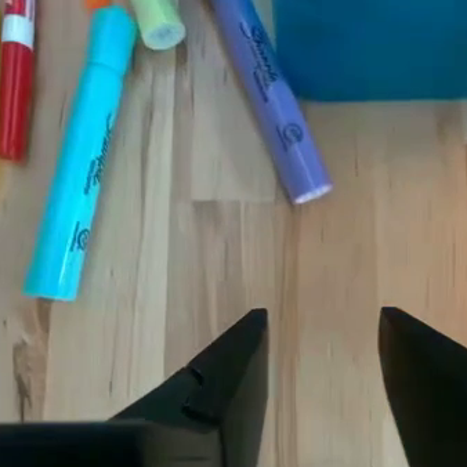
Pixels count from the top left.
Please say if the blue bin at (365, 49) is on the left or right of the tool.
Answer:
For the blue bin at (365, 49), it's right.
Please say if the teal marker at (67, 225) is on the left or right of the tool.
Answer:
For the teal marker at (67, 225), it's left.
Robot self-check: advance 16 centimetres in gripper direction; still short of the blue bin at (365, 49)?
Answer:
no
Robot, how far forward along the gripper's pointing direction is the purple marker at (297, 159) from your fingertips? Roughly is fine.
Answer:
Approximately 8 centimetres.
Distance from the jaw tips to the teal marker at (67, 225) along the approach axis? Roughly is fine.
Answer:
The teal marker at (67, 225): 6 centimetres.
